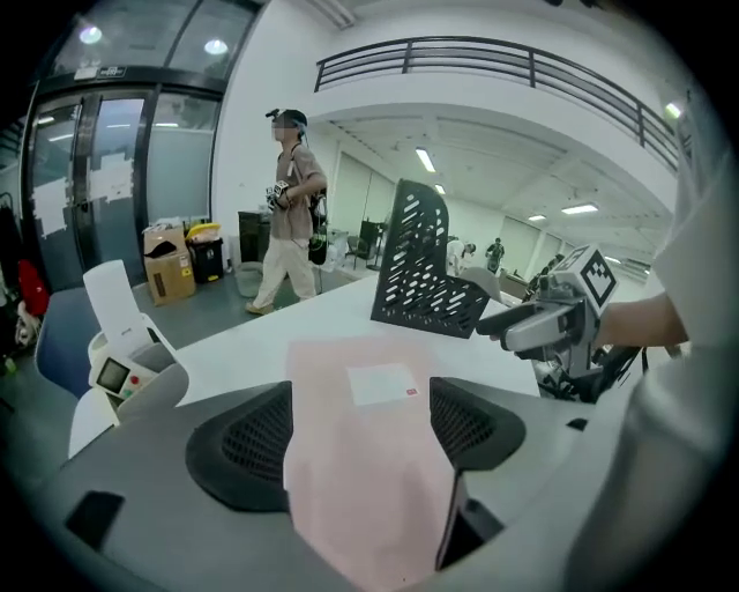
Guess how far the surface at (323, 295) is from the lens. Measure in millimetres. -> 487 mm
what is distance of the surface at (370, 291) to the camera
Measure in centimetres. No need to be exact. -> 55 cm
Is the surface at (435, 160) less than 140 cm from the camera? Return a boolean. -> False
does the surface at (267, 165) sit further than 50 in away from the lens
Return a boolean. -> True
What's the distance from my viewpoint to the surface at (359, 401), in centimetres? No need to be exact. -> 19 cm
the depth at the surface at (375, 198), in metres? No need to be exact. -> 5.16 m
